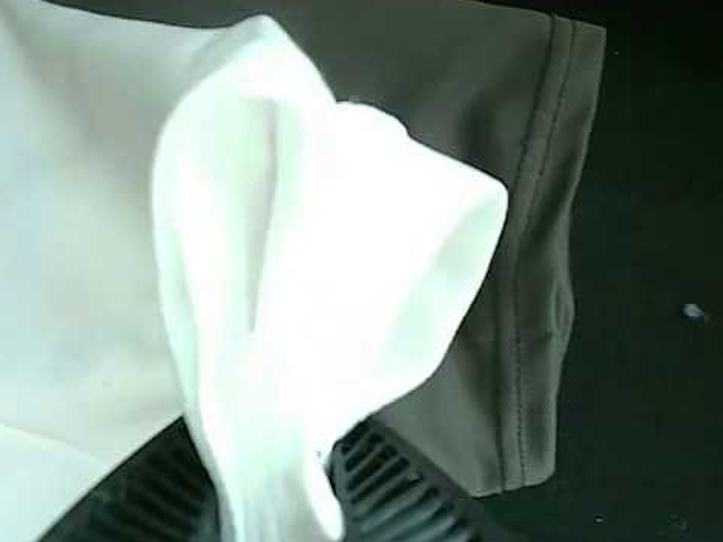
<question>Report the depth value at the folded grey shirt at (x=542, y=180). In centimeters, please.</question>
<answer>roughly 25.2 cm</answer>
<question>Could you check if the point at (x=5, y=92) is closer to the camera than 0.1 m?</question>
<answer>no</answer>
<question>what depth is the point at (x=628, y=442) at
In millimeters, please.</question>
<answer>roughly 275 mm</answer>
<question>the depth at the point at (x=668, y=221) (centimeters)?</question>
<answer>roughly 28.0 cm</answer>
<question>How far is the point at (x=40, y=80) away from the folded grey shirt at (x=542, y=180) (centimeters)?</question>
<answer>roughly 16.6 cm</answer>
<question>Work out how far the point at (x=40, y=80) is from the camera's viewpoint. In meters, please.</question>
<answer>roughly 0.188 m</answer>
